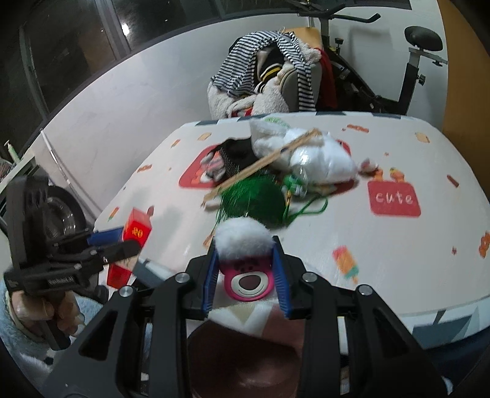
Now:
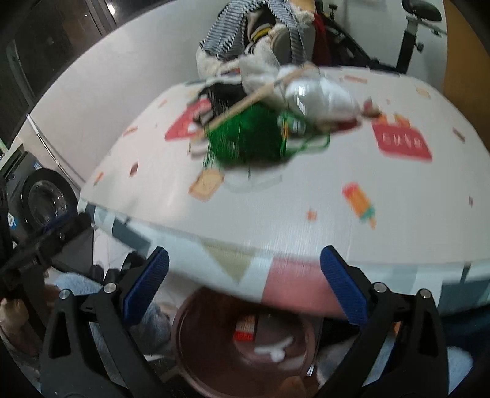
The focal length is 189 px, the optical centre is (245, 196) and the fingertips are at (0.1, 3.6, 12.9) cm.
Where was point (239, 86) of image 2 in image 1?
[248, 142]
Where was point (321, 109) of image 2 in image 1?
[321, 175]
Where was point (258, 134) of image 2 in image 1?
[265, 204]
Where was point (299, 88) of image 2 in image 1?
[303, 157]
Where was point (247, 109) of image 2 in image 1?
[256, 175]
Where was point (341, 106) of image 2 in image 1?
[340, 170]
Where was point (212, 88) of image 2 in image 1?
[224, 146]
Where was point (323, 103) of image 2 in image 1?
[323, 170]
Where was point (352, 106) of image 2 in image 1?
[350, 169]
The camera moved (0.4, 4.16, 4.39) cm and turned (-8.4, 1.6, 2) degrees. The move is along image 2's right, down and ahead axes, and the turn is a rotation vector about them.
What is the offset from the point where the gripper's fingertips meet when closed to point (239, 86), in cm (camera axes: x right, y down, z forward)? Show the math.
In image 1: (248, 142)
Lens distortion: too large to triangulate
Depth by eye ~ 27.6 cm
Right of the camera ~ -0.9 cm
Down from the camera ~ -18.2 cm
From the fingertips = (right, down, depth) - fingertips = (-0.9, -18.2, 27.6) - (0.1, 3.6, 12.9) = (-1.0, -21.8, 14.7) cm
Between the fingers? no
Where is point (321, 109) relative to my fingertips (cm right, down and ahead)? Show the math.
In image 1: (321, 175)
Lens distortion: too large to triangulate
Depth by eye ~ 21.4 cm
Right of the camera ~ 10.0 cm
Down from the camera ~ -11.4 cm
From the fingertips = (right, down, depth) - fingertips = (10.0, -11.4, 21.4) - (0.1, 3.6, 12.9) = (9.9, -15.0, 8.5) cm
Between the fingers? no
